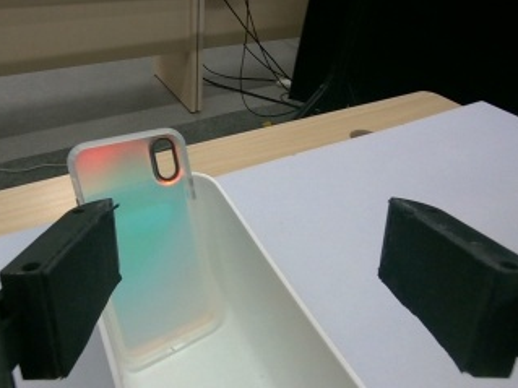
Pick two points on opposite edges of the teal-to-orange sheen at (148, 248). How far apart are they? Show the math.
Real size ~ 15.3 cm
Edge pixels: (122, 135), (172, 348)
Size in the image = sqrt((172 - 122)**2 + (348 - 135)**2) = 219 px
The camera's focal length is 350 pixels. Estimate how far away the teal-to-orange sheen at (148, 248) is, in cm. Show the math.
Distance = focal length * real size / size in the image = 350 * 15.3 / 219 = 24.5 cm
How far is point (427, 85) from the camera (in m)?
1.171
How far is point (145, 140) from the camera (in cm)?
22.5
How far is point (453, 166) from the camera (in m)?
0.441
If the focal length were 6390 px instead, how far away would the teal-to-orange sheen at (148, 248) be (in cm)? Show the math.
Distance = focal length * real size / size in the image = 6390 * 15.3 / 219 = 446.4 cm
